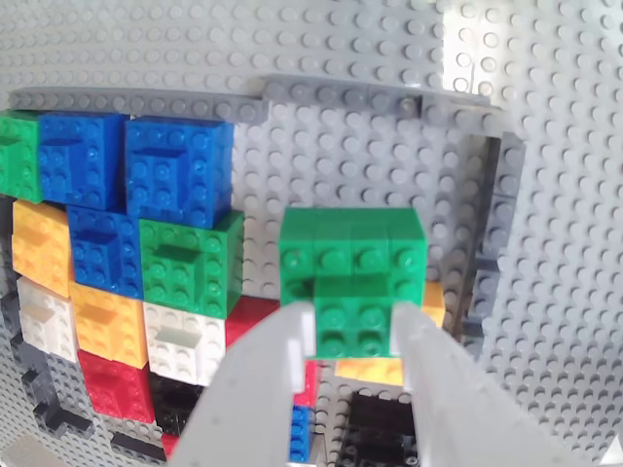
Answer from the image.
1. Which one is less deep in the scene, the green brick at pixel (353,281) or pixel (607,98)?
That's the green brick at pixel (353,281).
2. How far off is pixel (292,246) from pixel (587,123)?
My estimate is 101mm.
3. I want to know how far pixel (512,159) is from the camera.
Pixel (512,159) sits about 136mm away.
